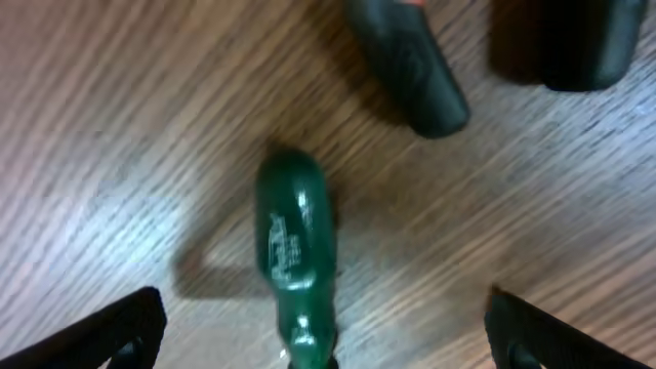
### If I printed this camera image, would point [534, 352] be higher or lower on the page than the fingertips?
Lower

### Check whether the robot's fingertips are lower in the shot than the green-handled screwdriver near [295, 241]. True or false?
True

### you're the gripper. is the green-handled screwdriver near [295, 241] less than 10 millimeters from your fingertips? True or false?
False

